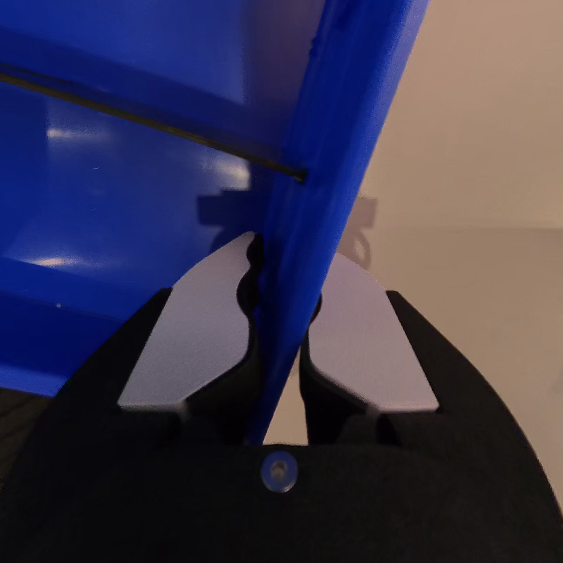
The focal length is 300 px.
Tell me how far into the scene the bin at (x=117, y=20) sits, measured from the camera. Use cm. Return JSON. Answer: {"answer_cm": 12.6}
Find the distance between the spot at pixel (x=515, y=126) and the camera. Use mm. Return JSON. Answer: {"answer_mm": 143}
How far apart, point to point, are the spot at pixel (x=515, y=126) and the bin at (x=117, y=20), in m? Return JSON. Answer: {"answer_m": 0.193}
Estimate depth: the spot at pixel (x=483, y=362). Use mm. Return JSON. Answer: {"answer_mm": 212}
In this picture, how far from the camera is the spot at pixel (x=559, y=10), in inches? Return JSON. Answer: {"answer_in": 4.8}
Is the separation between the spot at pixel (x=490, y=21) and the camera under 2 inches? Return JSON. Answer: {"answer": false}
